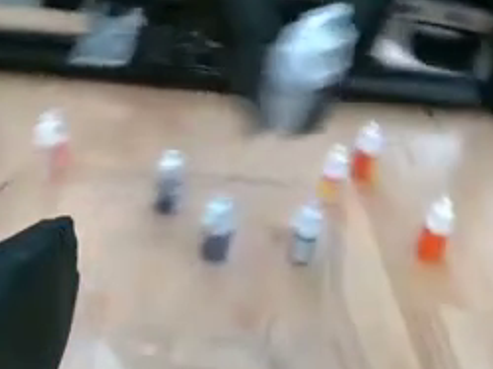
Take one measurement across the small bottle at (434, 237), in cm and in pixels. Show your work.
Physical size ≈ 4.8 cm
Edge pixels: (427, 260), (446, 198)
Size in pixels = √((446 - 427)² + (260 - 198)²) = 65 px
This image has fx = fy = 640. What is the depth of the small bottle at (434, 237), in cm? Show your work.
Distance = focal length · physical size / size in pixels = 640 · 4.8 / 65 = 47.3 cm
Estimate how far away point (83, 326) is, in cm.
36.7
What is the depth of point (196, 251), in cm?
43.1
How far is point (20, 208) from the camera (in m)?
0.45
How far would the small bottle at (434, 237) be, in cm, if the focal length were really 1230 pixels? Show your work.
Distance = focal length · physical size / size in pixels = 1230 · 4.8 / 65 = 90.8 cm
